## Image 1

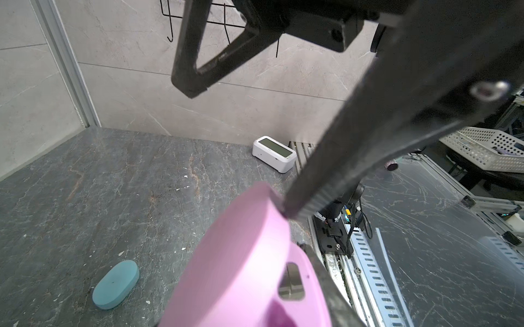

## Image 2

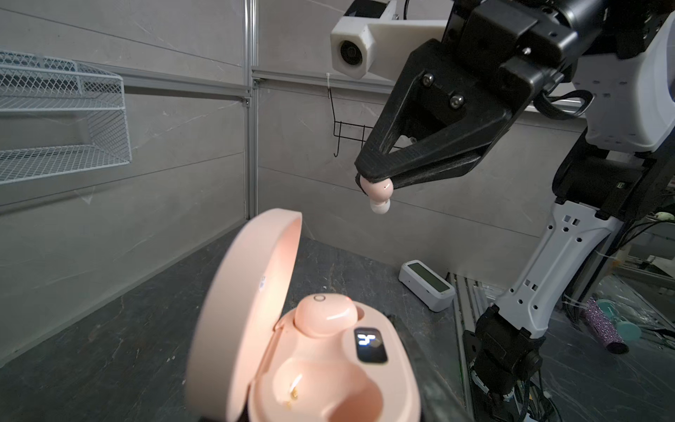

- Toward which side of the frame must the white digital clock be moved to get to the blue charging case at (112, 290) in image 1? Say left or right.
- Left.
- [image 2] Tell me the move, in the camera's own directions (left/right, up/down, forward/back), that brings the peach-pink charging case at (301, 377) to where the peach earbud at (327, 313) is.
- Right: 0.6cm, up: 0.8cm, forward: 1.6cm.
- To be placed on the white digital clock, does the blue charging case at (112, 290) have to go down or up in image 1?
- Up.
